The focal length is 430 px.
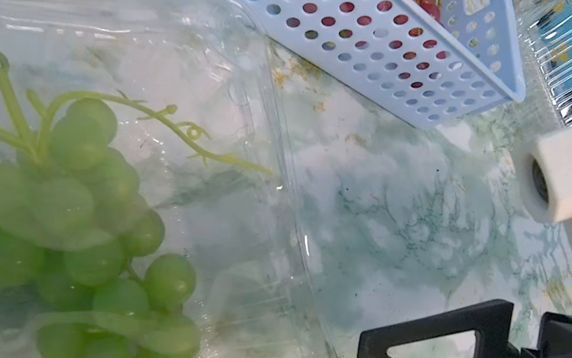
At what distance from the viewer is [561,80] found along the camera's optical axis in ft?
2.40

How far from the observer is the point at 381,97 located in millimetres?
341

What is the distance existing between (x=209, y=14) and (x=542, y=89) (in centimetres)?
55.1

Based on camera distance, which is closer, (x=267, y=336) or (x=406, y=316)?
(x=267, y=336)

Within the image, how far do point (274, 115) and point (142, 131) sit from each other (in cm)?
9.0

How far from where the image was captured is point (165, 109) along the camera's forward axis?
22.6 centimetres

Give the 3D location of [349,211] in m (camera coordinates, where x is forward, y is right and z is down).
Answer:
(0.300, 0.045, 0.022)

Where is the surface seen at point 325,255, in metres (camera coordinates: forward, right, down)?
(0.273, 0.026, 0.046)

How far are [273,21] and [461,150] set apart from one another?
0.24m

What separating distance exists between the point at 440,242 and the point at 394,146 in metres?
0.09

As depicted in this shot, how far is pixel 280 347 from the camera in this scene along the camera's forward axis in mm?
230

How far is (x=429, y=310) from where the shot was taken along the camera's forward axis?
32.7 centimetres

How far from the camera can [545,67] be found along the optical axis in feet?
2.22

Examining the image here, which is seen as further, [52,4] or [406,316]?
[406,316]

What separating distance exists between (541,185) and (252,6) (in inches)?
7.11

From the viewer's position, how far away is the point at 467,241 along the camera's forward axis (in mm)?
392

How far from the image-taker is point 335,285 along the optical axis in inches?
10.62

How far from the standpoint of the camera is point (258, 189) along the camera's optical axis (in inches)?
9.99

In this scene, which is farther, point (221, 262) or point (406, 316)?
point (406, 316)

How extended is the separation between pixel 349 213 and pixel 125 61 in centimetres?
16.3

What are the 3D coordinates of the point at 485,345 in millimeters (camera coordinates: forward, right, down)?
(205, 99, 77)
